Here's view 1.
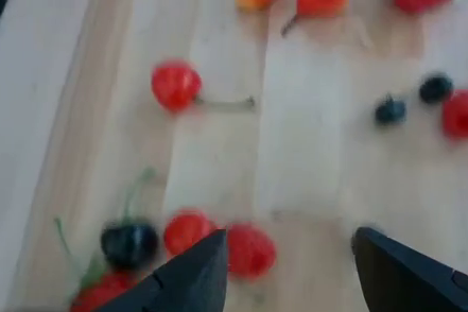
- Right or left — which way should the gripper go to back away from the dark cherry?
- Right
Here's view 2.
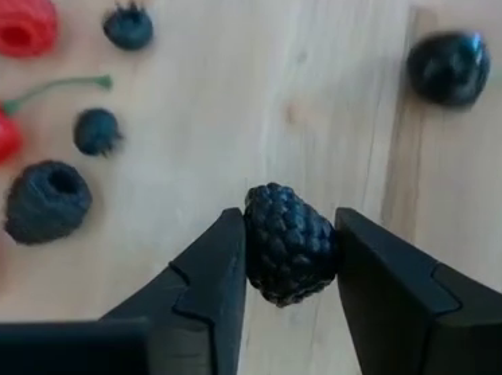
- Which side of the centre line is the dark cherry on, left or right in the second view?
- Right
